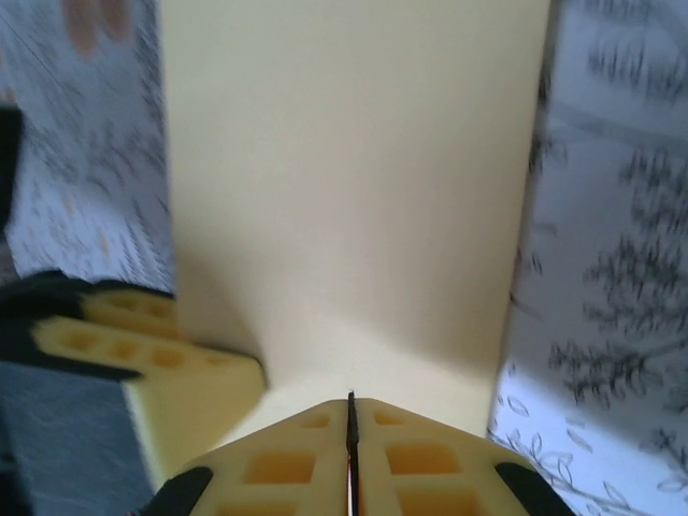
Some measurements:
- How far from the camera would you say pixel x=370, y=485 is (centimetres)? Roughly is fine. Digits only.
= 6
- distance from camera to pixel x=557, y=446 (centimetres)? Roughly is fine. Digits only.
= 10
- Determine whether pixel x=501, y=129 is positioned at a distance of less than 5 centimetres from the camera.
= nope
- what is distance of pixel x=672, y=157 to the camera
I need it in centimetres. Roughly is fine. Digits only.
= 7
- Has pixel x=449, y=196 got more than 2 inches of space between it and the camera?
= yep
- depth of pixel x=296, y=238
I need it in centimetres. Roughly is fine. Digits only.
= 12
